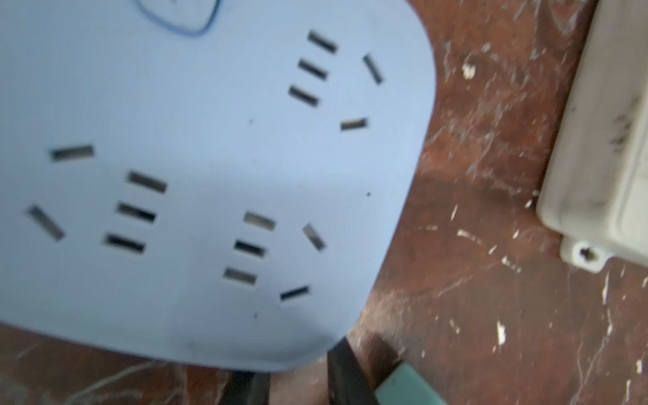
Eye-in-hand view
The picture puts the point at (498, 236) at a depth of 0.139 meters.
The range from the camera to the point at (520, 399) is 0.160 meters.
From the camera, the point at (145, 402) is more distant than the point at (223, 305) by 0.026 meters.
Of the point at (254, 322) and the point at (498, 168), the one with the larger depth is the point at (498, 168).
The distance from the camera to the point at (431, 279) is 0.129 meters.
